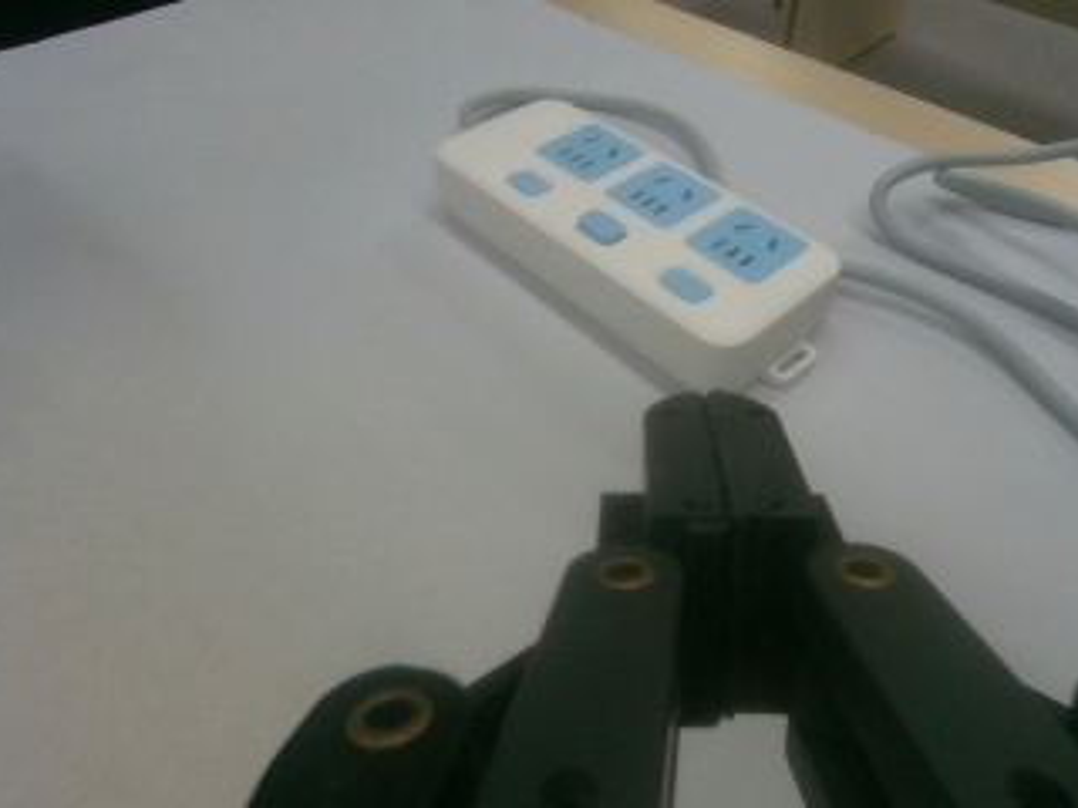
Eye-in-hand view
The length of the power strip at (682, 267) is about 0.172 meters.
